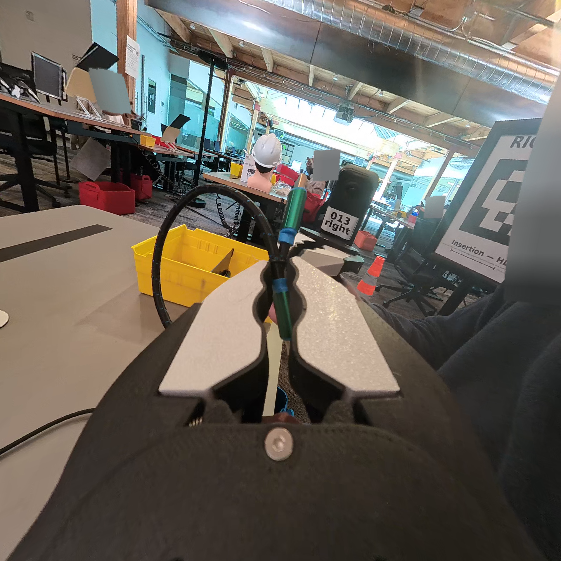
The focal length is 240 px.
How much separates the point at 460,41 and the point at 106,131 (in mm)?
4053

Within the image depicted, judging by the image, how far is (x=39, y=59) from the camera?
2262 mm

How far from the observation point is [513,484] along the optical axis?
17.8 cm

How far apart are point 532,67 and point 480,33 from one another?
2.531 feet

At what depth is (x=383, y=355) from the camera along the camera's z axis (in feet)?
0.237

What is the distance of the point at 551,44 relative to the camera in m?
2.854

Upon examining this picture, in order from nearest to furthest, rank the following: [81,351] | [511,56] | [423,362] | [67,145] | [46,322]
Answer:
[423,362] → [81,351] → [46,322] → [511,56] → [67,145]

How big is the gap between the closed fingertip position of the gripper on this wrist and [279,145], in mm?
1738

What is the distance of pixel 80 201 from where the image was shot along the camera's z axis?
2.396m

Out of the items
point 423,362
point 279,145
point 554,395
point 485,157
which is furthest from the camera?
point 279,145

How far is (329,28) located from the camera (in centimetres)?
322.0

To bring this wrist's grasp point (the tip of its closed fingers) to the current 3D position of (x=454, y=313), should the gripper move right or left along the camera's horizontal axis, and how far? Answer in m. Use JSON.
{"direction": "right", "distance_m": 0.282}

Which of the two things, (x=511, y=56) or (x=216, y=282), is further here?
(x=511, y=56)

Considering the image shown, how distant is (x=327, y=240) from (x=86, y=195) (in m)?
3.003

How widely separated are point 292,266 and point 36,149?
3080 millimetres

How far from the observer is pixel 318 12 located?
2.802 meters

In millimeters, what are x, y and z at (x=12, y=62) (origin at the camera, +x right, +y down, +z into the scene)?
(-5614, -4551, 4924)

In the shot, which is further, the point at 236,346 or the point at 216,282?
the point at 216,282

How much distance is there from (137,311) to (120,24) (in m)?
4.929

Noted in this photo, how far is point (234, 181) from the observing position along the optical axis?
187.4cm

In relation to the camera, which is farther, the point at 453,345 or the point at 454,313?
the point at 454,313

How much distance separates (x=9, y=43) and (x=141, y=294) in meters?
8.364

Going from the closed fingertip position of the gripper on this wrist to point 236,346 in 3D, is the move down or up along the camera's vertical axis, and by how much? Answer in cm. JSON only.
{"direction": "down", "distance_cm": 3.1}

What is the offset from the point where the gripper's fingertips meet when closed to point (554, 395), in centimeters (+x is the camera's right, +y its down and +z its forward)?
(22.3, 10.4, 4.9)

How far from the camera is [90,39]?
4.721 metres

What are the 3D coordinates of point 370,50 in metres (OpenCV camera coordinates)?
(1.253, -3.179, 3.260)

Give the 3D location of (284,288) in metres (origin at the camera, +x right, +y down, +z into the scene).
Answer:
(0.002, 0.005, 0.131)
